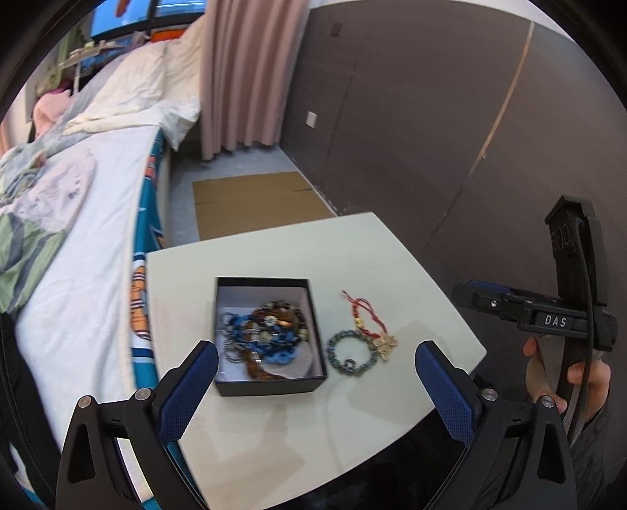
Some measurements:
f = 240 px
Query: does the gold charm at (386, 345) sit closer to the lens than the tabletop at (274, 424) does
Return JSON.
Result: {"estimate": false}
